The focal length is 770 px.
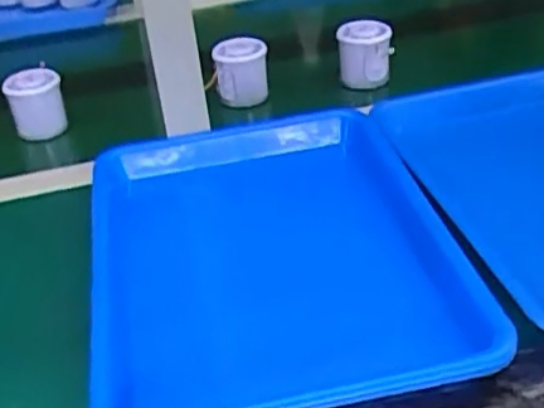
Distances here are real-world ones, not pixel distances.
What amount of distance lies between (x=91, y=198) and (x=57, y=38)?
61.6cm

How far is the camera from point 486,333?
0.475 metres

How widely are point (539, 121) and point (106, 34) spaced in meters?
0.718

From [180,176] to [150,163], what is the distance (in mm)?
33

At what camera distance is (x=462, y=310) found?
0.506m

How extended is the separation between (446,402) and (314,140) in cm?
31.6

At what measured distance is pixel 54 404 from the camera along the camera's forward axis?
0.499m

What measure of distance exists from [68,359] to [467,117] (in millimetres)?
435

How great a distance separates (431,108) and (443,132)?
3.0 cm

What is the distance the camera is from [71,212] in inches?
27.76

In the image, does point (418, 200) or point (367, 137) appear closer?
point (418, 200)

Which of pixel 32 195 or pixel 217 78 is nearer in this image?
pixel 32 195

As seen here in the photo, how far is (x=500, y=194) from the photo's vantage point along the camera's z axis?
0.772 metres

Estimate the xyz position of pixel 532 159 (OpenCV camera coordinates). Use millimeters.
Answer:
(256, -44, 760)

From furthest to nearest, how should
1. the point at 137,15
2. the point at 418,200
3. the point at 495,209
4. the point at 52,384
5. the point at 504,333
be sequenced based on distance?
the point at 137,15, the point at 495,209, the point at 418,200, the point at 52,384, the point at 504,333

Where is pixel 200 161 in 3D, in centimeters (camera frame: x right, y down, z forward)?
(-6.8, -4.0, 73.2)

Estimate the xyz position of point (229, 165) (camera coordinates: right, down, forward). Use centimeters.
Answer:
(-4.0, -3.7, 73.3)

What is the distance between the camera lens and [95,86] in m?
1.017

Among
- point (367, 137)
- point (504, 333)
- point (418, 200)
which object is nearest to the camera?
point (504, 333)

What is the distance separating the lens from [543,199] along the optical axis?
30.05 inches

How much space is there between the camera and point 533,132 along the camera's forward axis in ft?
2.464

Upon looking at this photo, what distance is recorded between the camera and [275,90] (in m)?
0.861

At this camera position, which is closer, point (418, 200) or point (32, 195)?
point (418, 200)
